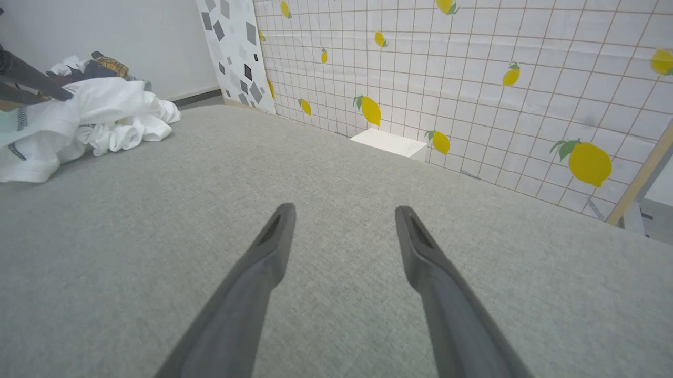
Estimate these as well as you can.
(1) depth check: the spot at (186, 233) vs the spot at (88, 313), which is farther
Solution: The spot at (186, 233) is the farther one.
(2) depth check: the spot at (49, 260) vs the spot at (400, 305), which is farther
Solution: The spot at (49, 260) is the farther one.
(3) depth check: the spot at (330, 334) vs the spot at (257, 129), which is farther
Solution: The spot at (257, 129) is the farther one.
